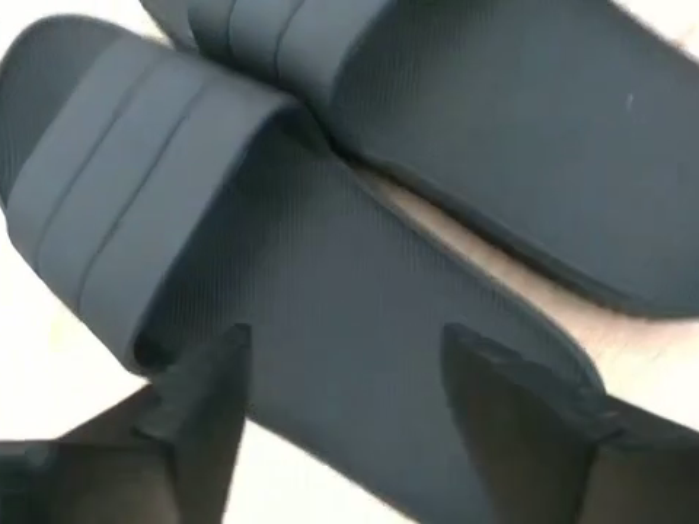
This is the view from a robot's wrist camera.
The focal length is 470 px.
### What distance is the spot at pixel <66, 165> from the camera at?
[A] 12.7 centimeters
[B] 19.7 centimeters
[A] 12.7 centimeters

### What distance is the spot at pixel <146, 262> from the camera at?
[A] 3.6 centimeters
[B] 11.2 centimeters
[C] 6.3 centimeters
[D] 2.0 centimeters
[B] 11.2 centimeters

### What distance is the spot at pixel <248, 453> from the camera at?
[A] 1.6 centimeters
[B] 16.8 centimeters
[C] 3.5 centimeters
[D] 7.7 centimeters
[B] 16.8 centimeters

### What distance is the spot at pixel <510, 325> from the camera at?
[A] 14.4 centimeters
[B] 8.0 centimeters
[A] 14.4 centimeters

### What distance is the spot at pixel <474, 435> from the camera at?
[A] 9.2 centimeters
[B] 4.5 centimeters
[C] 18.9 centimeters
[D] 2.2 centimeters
[A] 9.2 centimeters

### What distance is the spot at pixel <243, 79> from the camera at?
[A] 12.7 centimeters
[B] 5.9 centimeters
[A] 12.7 centimeters

